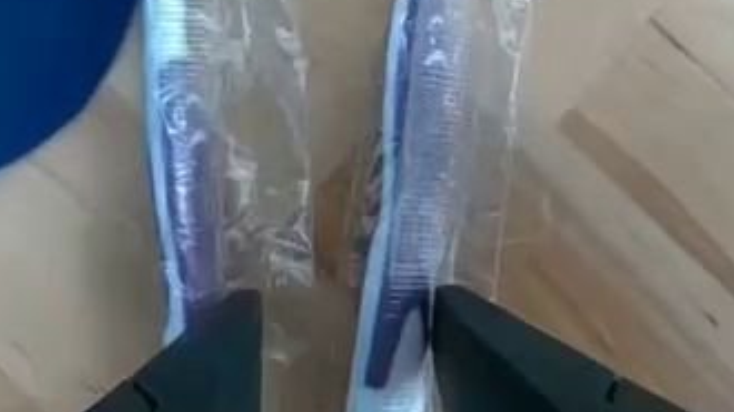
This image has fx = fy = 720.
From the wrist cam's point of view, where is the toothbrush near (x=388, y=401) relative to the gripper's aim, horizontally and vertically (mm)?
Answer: 4 millimetres to the right and 11 millimetres down
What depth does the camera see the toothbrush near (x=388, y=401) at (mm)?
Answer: 106 millimetres
